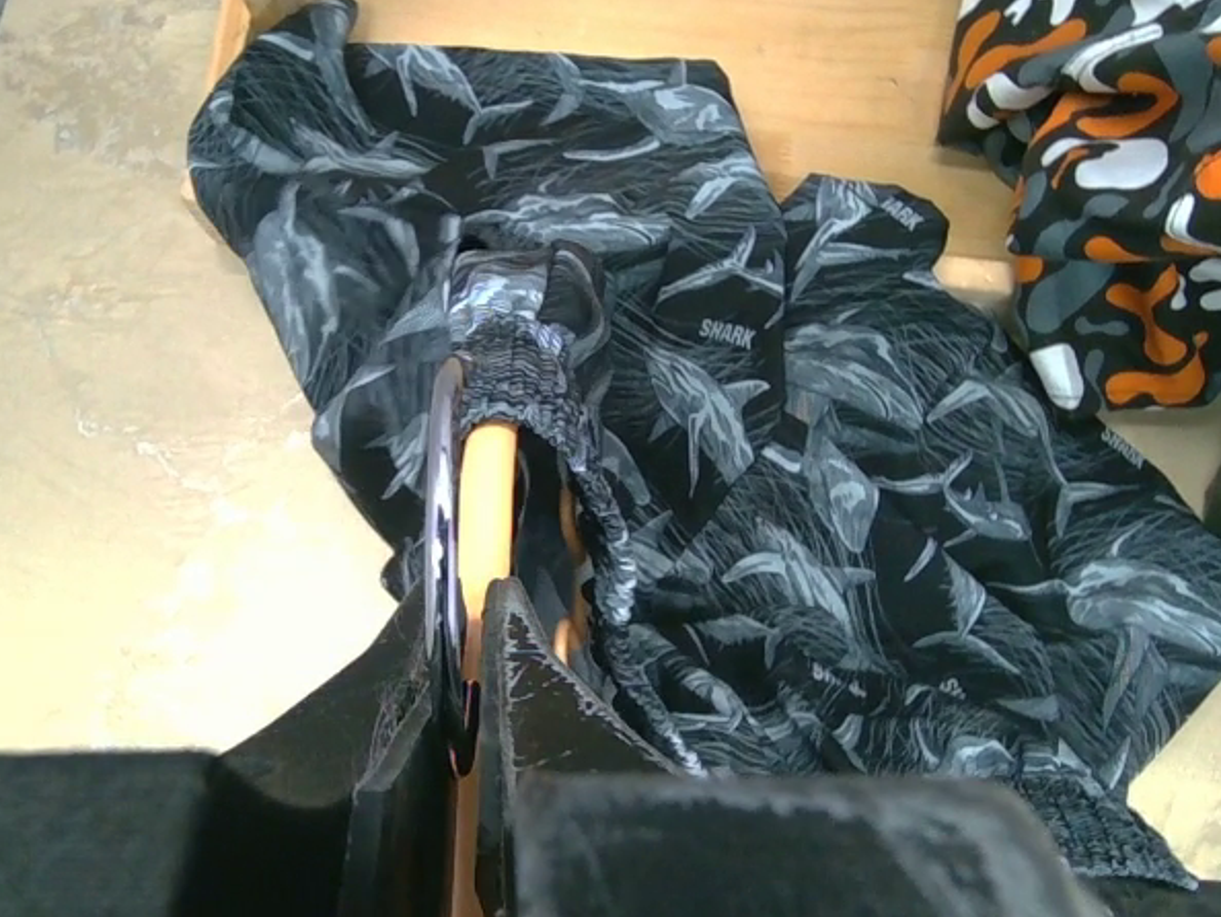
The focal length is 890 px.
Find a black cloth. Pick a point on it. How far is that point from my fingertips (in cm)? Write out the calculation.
Where the fingertips would meet: at (476, 598), depth ≈ 14.8 cm
Black cloth: at (917, 589), depth ≈ 40.0 cm
Forward = object depth − fingertip depth = 40.0 − 14.8 = 25.2 cm
Right of the fingertips ≈ 18.7 cm
Down from the fingertips ≈ 3.9 cm
Distance = √(forward² + right² + down²) = √(25.2² + 18.7² + 3.9²) = 31.6 cm
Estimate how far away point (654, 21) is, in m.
0.484
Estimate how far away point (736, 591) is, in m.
0.411
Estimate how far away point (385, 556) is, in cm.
43.3
